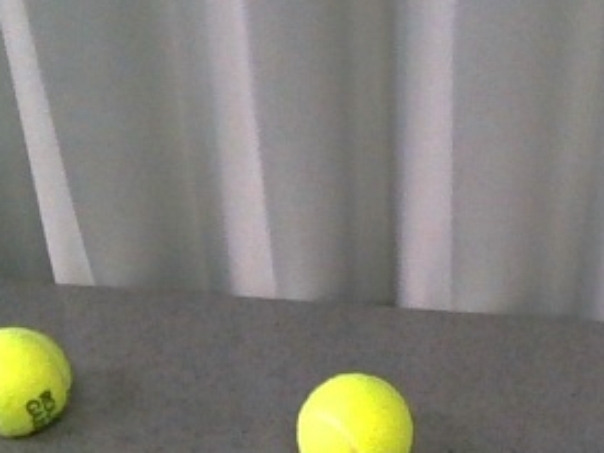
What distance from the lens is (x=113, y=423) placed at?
1.924ft

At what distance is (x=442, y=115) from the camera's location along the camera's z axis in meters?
0.63

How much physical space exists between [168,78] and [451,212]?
0.24 meters

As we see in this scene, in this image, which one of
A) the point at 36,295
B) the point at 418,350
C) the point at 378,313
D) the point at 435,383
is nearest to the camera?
the point at 435,383

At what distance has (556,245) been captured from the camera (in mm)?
688

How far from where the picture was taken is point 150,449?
0.56 meters

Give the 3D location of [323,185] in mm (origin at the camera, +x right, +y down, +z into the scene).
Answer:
(19, -31, 696)

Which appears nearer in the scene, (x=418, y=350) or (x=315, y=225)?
(x=418, y=350)

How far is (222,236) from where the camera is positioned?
740 millimetres

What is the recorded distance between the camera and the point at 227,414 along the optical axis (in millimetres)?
589

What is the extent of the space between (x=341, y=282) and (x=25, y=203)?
274mm

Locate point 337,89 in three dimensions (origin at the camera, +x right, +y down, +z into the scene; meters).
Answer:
(0.028, -0.101, 0.665)

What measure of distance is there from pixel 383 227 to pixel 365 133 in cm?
8.0

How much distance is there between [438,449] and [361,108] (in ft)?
0.88

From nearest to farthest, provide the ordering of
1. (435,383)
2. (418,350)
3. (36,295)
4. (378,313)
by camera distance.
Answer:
(435,383), (418,350), (378,313), (36,295)

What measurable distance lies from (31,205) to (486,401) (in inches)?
16.36

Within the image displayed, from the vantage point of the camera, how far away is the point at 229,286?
76.1cm

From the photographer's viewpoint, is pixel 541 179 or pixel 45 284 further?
pixel 45 284

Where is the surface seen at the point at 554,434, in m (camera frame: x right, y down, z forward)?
(0.164, 0.135, 0.546)

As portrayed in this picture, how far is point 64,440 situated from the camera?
1.879ft

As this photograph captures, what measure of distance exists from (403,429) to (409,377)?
0.12 metres

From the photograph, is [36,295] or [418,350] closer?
[418,350]

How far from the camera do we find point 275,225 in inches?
27.57
